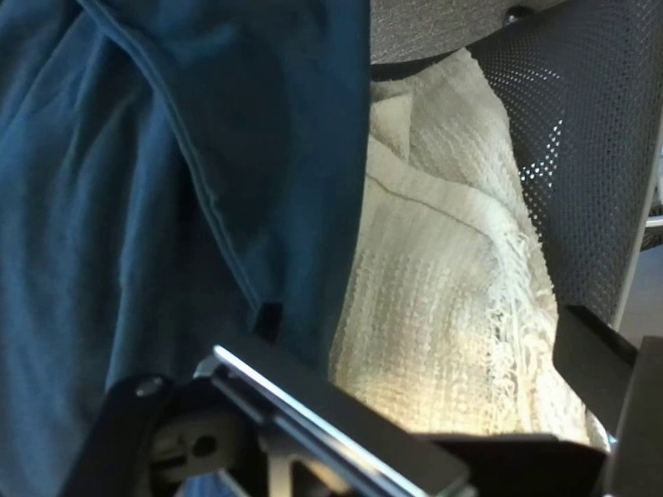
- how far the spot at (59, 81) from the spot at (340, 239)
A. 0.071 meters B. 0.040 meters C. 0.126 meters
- C
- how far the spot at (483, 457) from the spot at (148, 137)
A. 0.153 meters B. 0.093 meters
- A
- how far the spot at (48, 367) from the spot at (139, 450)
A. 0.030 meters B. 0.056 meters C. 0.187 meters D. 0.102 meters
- D
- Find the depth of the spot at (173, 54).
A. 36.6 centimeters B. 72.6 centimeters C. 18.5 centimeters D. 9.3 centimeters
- C
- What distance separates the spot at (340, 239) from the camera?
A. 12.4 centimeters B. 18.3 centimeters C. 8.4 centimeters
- B
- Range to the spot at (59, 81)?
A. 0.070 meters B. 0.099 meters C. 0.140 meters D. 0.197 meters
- D
